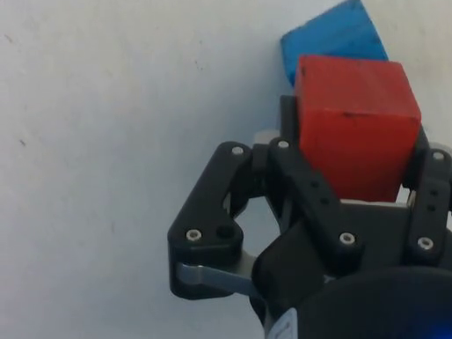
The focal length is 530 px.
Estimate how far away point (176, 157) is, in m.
0.358
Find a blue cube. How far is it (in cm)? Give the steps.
Location: (334, 38)
Edge pixels: (283, 62), (374, 26)
Size in the image = √((374 − 283)² + (62 − 26)²) = 98 px
Actual size ≈ 5.0 cm
Depth = focal length × actual size ÷ size in the image = 530 × 5.0 ÷ 98 = 27.0 cm
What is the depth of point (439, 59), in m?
0.327
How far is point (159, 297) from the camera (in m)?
0.444
